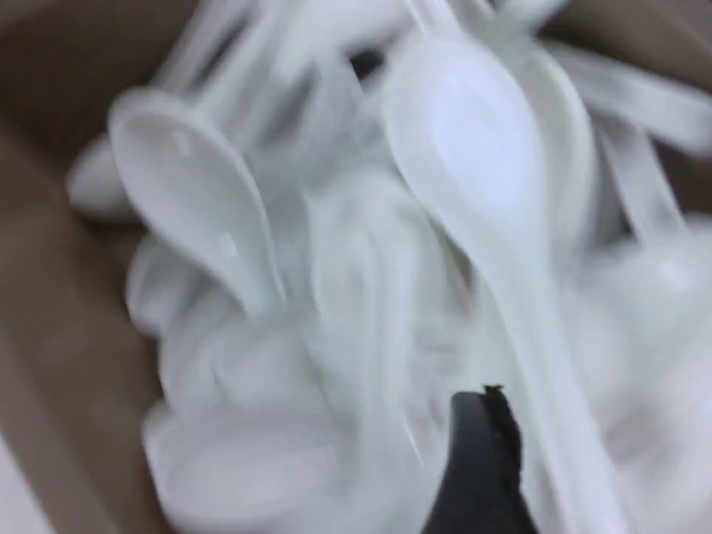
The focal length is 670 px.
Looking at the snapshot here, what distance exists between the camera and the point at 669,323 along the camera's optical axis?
185 mm

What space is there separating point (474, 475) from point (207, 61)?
21.4cm

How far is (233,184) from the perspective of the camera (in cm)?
21.6

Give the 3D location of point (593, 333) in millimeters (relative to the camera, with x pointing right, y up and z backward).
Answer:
(68, -19, -189)

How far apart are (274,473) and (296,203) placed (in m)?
0.087

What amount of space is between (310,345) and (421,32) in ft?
0.346

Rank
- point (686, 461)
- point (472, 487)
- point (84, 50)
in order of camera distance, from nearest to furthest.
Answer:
point (472, 487) < point (686, 461) < point (84, 50)

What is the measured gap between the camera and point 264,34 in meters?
0.255

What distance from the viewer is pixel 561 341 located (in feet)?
0.588

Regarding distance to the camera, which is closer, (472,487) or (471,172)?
(472,487)

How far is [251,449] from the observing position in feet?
0.631

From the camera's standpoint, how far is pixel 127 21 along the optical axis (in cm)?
25.1

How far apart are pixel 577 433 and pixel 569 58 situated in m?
0.120

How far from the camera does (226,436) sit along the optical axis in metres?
0.195

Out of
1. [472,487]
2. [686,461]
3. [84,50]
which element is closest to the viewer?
[472,487]

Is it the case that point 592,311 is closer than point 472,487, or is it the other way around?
point 472,487

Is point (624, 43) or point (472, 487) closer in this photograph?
point (472, 487)

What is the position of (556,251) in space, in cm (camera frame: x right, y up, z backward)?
(5.9, 0.4, -19.7)

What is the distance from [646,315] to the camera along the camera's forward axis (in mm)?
188

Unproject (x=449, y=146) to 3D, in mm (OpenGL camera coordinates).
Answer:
(27, 35, -195)

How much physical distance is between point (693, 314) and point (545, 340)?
0.043 m

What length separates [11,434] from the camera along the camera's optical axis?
16.3 cm
